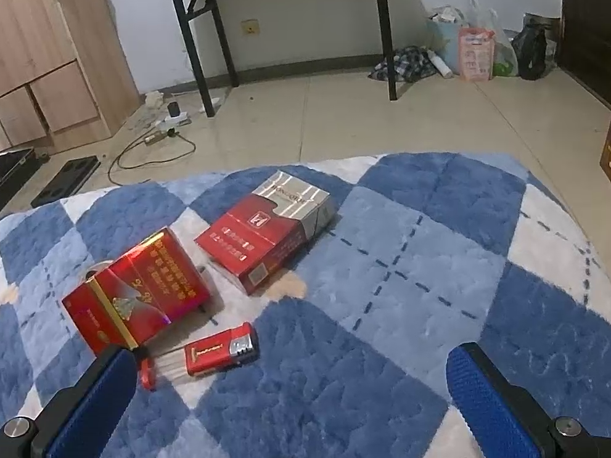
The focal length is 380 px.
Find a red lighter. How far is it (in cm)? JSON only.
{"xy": [221, 349], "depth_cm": 21.4}
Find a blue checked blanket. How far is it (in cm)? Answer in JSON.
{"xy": [348, 371], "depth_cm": 19.5}
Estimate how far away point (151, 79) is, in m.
1.918
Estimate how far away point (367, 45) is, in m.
1.714
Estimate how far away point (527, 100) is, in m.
1.309
